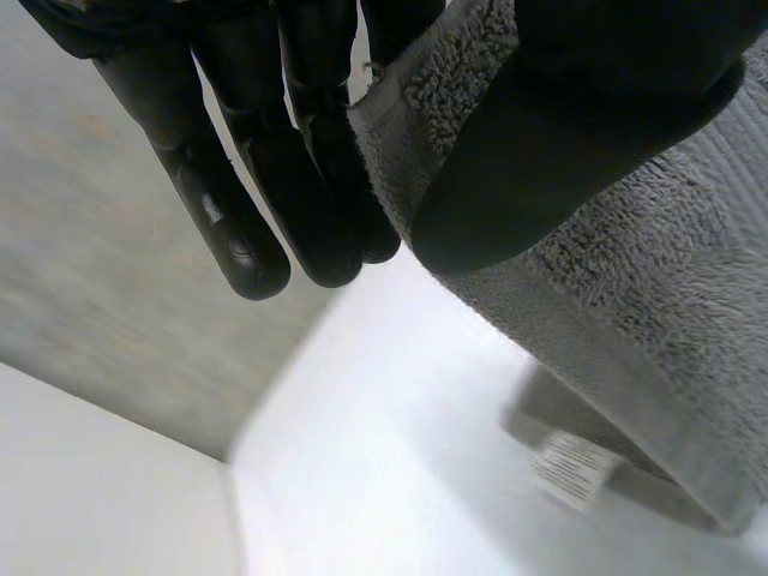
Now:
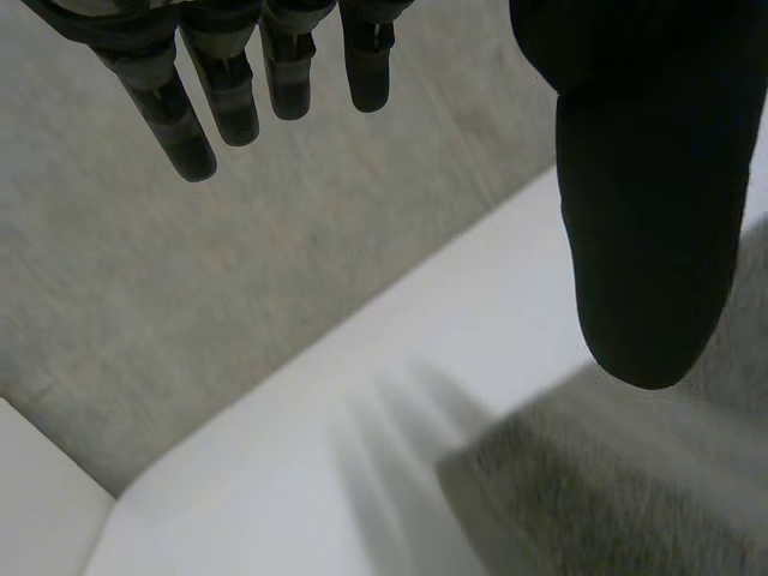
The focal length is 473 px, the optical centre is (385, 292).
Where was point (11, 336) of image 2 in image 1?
[116, 378]
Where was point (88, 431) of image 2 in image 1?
[189, 426]
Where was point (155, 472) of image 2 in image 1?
[246, 437]
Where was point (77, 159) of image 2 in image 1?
[118, 241]
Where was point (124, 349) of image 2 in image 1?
[195, 363]
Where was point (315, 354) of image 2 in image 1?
[329, 324]
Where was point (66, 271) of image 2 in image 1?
[137, 322]
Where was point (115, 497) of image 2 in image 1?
[224, 463]
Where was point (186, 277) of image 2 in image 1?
[221, 299]
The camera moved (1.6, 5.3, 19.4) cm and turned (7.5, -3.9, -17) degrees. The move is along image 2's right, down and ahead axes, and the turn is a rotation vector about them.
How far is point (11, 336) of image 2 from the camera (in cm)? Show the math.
Match in image 1: (116, 378)
Lens distortion: small
With the camera's turn undone = (116, 378) rotated by (-7.5, 3.9, 17) degrees = (130, 361)
Disparity in x = 130 - 11 = 119 px
Pixels from centre = 130 - 385 = -255 px
Depth = (focal length * move right - pixels from centre * move ahead) / disparity = (473 * 1.6 - (-255) * 19.4) / 119 = (756.8 - (-4947)) / 119 = 5703.8 / 119 = 47.9 cm
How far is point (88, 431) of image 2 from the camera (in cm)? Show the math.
Match in image 1: (189, 426)
Lens distortion: small
With the camera's turn undone = (189, 426) rotated by (-7.5, 3.9, 17) degrees = (179, 430)
Disparity in x = 179 - 88 = 91 px
Pixels from centre = 179 - 385 = -206 px
Depth = (focal length * move right - pixels from centre * move ahead) / disparity = (473 * 1.6 - (-206) * 19.4) / 91 = (756.8 - (-3996.4)) / 91 = 4753.2 / 91 = 52.2 cm
